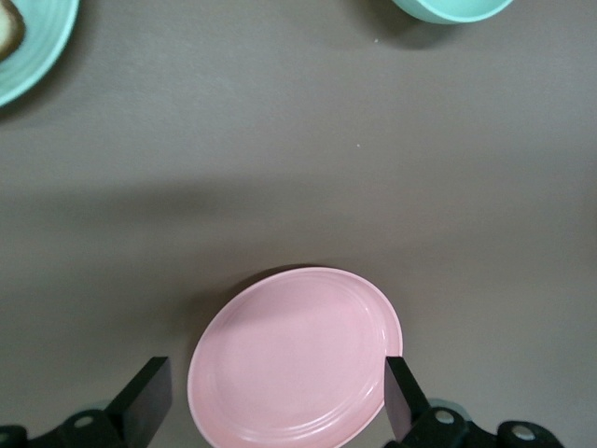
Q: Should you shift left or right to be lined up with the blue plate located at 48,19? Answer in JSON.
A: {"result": "left"}
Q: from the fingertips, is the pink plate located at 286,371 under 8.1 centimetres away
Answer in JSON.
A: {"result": false}
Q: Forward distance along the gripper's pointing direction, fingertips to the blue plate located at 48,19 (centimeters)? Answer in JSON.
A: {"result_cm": 7.1}
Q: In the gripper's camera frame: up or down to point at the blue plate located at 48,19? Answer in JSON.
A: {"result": "up"}
